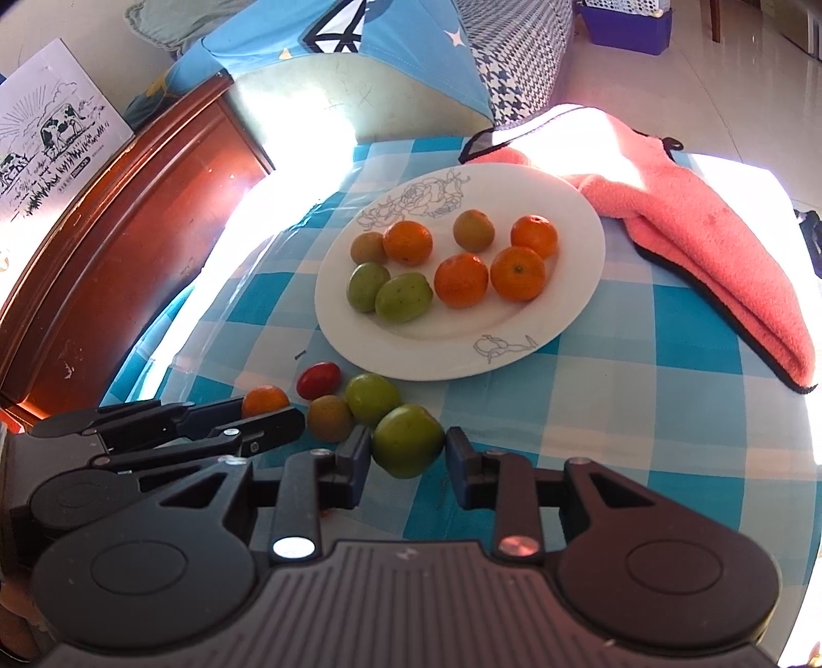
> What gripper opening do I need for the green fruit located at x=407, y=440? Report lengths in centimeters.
2.7 centimeters.
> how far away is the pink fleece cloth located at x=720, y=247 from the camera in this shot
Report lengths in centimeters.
15.7 centimeters.
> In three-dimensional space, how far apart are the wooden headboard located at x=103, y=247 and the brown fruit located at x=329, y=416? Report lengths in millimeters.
330 millimeters.
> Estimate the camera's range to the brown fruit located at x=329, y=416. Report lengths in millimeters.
207 millimeters.
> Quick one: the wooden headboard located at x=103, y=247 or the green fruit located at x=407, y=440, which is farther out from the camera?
The wooden headboard.
